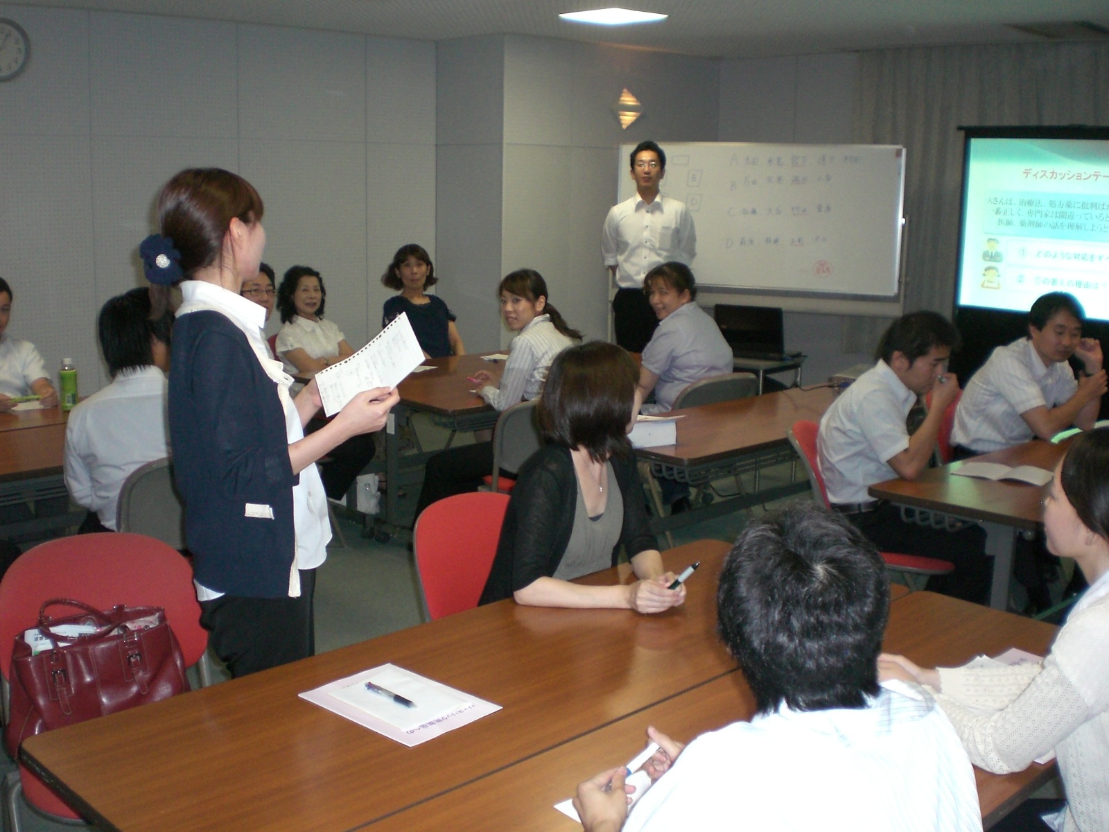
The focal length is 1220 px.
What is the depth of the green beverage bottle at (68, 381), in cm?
481.1
